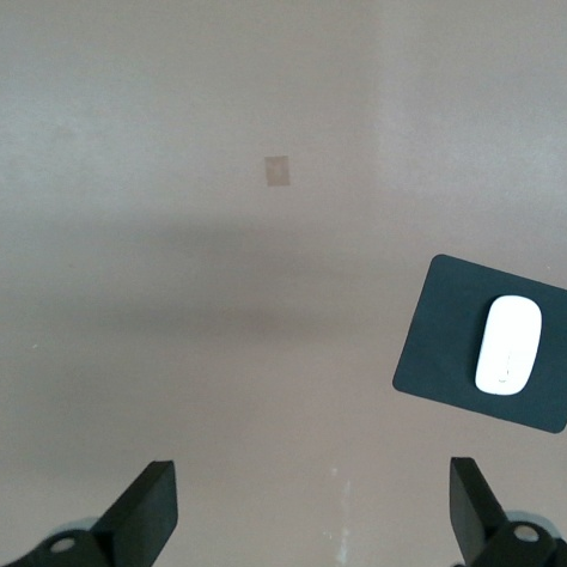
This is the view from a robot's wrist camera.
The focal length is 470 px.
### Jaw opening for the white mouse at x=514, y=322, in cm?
roughly 5.9 cm

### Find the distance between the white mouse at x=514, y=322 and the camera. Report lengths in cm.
roughly 48.5 cm

